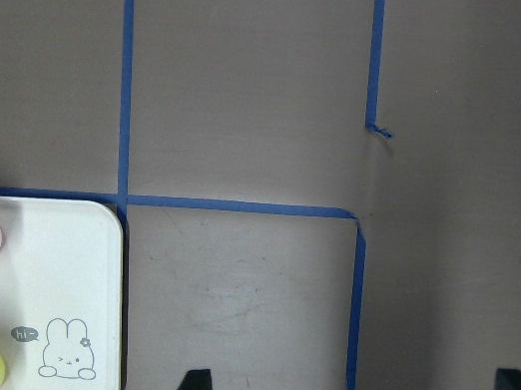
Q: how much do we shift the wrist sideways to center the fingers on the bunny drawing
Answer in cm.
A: Around 27.7 centimetres to the left.
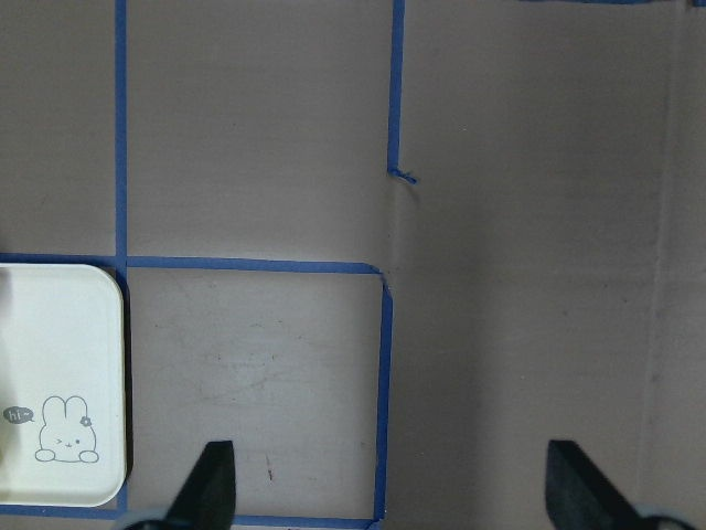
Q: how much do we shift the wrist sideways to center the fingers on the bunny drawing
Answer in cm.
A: Around 28.2 centimetres to the left.
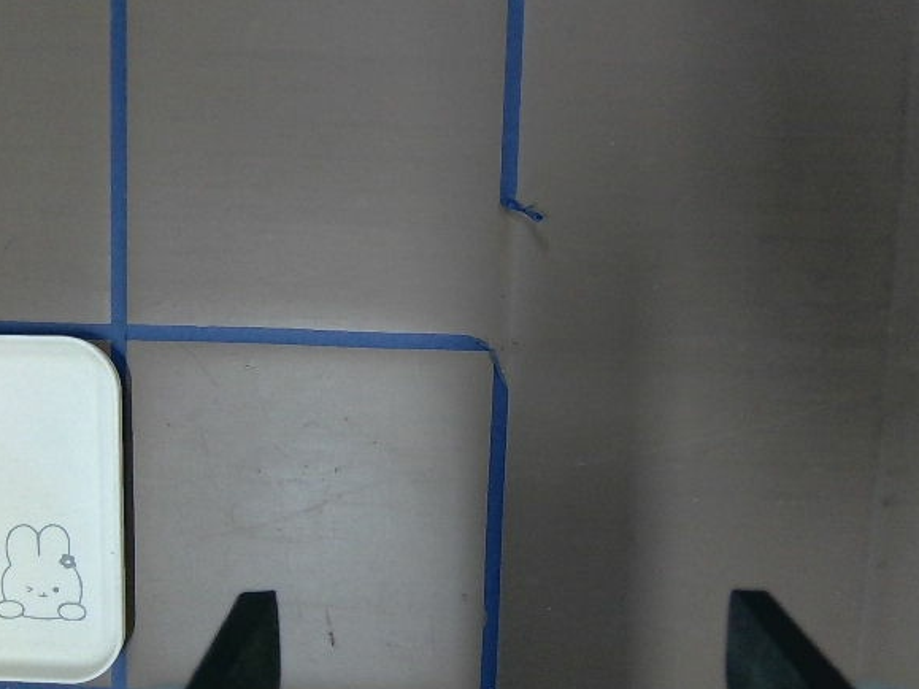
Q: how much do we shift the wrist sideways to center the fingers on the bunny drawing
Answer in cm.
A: Around 28.1 centimetres to the left.
